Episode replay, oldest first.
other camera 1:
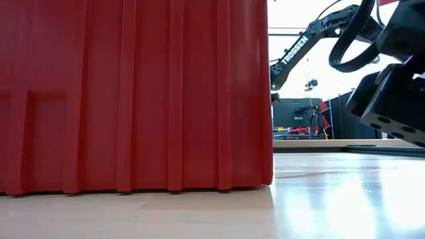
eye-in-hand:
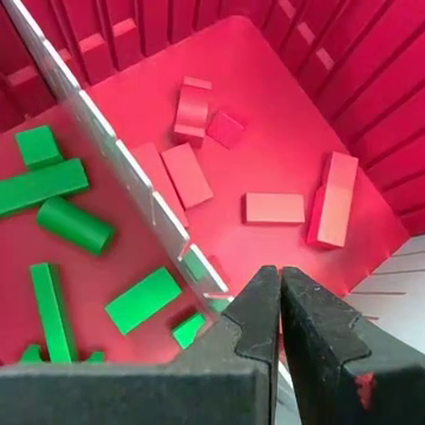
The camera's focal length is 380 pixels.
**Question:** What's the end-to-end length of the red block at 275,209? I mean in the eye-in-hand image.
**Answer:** Roughly 6.0cm.

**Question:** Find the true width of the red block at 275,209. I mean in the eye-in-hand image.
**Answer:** That'd be about 3.0cm.

